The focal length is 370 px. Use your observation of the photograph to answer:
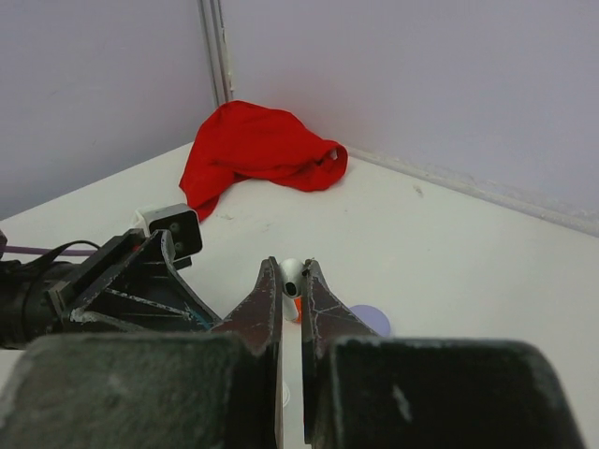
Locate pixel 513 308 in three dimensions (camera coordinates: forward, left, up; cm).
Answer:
(37.6, -22.2, -8.6)

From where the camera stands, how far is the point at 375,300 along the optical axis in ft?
1.287

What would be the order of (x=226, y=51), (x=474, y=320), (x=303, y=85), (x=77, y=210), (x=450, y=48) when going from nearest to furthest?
(x=474, y=320) < (x=450, y=48) < (x=77, y=210) < (x=303, y=85) < (x=226, y=51)

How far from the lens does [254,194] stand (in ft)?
1.895

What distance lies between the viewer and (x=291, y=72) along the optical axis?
66.7 centimetres

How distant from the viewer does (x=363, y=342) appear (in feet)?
0.112

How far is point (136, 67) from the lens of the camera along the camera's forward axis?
0.655 m

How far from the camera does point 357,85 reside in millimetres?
589

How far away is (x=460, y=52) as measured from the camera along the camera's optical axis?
1.521 feet

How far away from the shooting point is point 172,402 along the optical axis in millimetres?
31

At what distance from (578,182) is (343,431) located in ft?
1.792

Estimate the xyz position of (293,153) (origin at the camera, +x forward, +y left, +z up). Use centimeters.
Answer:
(59.3, 1.0, 11.7)

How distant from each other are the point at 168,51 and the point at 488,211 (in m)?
0.626

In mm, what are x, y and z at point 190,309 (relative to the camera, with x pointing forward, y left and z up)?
(207, 62, -47)

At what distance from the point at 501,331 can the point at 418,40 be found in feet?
1.249

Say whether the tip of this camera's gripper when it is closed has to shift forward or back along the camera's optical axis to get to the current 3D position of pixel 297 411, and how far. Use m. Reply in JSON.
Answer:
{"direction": "back", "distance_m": 0.061}

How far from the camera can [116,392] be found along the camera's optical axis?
0.102 ft

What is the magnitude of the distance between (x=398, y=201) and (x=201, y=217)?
0.948ft

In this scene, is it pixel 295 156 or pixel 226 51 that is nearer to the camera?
pixel 295 156

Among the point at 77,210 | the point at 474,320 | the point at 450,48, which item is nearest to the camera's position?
the point at 474,320

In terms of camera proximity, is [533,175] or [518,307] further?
[533,175]

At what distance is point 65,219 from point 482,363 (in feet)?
2.048

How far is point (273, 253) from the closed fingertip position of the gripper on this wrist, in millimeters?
314

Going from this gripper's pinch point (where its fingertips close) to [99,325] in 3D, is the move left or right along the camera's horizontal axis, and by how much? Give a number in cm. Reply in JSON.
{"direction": "left", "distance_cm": 9.7}

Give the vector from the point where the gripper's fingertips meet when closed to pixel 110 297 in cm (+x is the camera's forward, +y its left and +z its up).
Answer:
(4.7, 10.0, -2.2)

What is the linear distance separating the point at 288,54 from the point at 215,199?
11.87 inches

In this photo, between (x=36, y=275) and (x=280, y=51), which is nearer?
(x=36, y=275)
